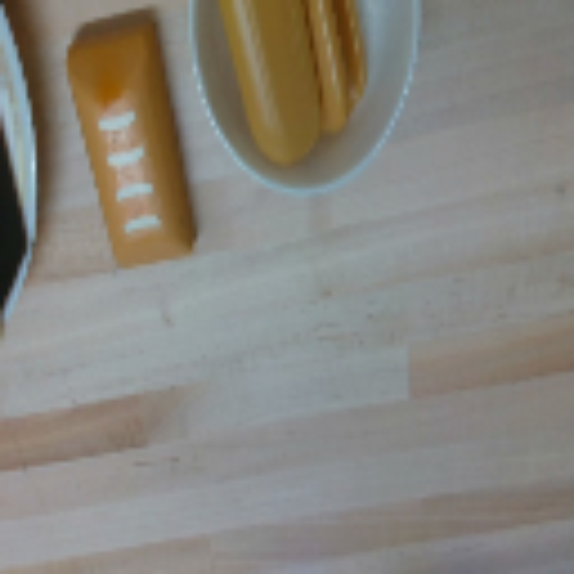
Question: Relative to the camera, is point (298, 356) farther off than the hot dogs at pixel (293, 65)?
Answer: yes

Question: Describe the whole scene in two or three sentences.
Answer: A light wooden surface made of joined planks fills most of the view. Near the top are an orange-brown block with four pale marks and a white bowl holding long yellowish-brown items. Part of a pale-rimmed object with a dark area shows at the left edge.

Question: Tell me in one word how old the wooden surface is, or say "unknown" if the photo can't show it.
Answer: Unknown

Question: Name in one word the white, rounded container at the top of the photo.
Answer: Bowl

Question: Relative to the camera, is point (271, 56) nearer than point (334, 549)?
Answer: yes

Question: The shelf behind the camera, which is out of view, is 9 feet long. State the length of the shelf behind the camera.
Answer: The shelf is 9 feet long.

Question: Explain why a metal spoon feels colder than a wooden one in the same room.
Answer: Metal conducts heat away from your hand faster than wood does.

